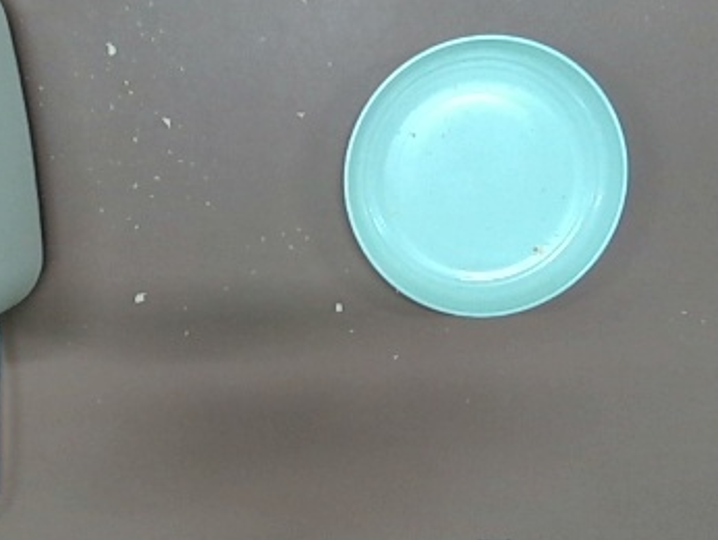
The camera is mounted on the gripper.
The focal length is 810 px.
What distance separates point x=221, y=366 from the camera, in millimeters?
Its depth is about 617 mm.

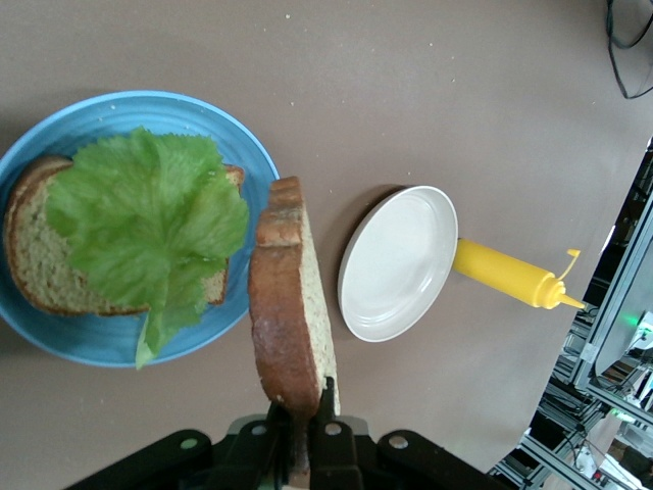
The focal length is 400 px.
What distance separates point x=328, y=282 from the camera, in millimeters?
Its depth is about 443 mm.

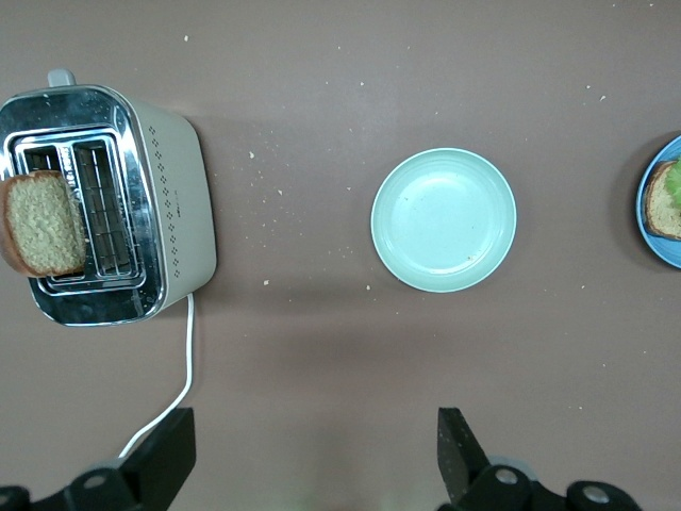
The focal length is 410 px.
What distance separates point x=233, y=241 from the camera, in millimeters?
Its depth is about 606 mm.

